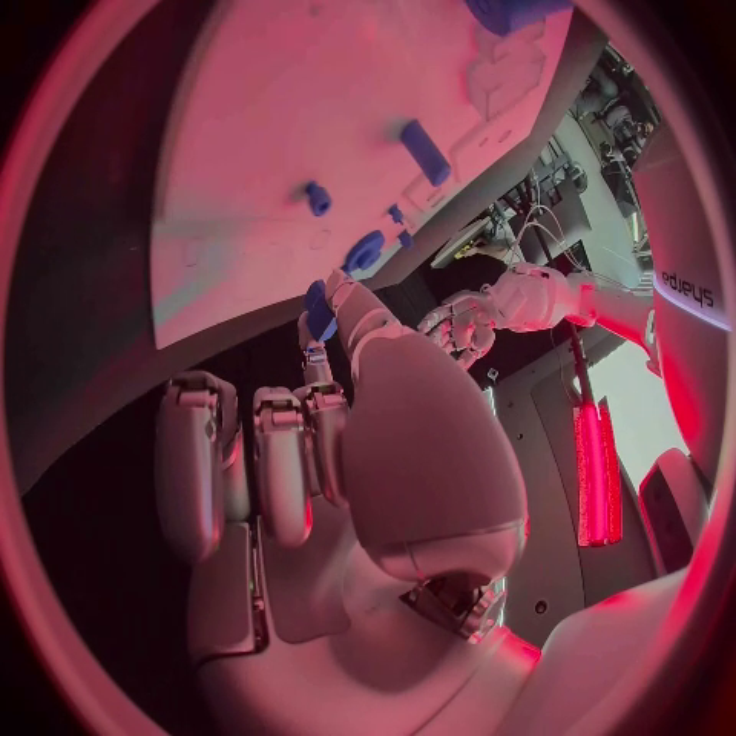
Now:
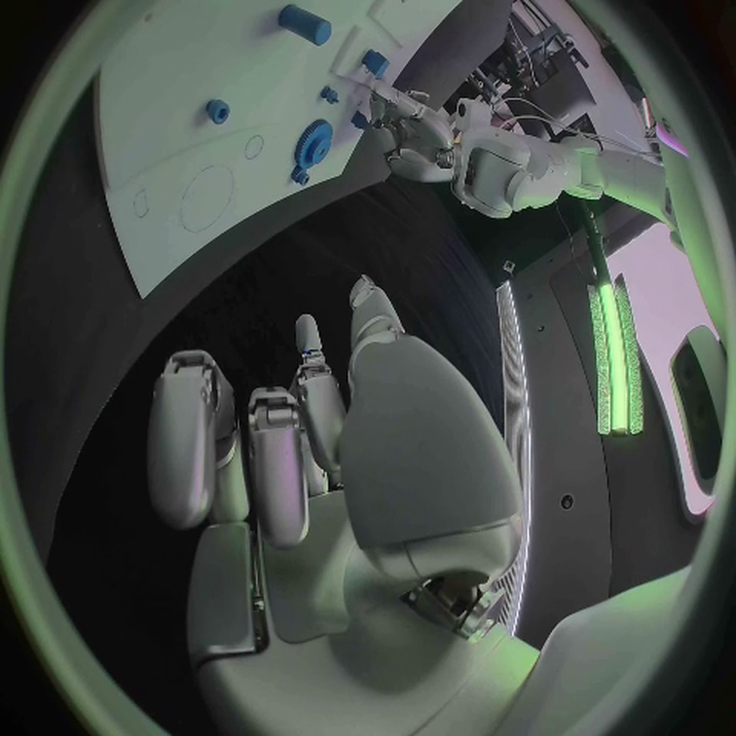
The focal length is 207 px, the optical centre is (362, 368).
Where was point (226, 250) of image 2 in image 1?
[255, 322]
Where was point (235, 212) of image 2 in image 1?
[279, 292]
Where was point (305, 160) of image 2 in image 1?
[355, 264]
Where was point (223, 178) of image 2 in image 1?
[283, 259]
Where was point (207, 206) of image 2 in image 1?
[259, 280]
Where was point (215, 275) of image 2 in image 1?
[236, 342]
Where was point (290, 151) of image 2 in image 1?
[345, 251]
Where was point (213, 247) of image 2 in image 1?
[245, 317]
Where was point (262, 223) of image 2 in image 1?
[294, 305]
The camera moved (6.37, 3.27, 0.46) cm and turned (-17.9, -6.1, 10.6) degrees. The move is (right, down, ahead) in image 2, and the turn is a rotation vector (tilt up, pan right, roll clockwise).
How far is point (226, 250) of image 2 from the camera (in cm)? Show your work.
Same point in image 1: (255, 322)
Lens distortion: too large to triangulate
Estimated depth ≈ 24.3 cm
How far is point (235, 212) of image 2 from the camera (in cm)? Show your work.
Same point in image 1: (279, 292)
Lens distortion: too large to triangulate
Estimated depth ≈ 19.5 cm
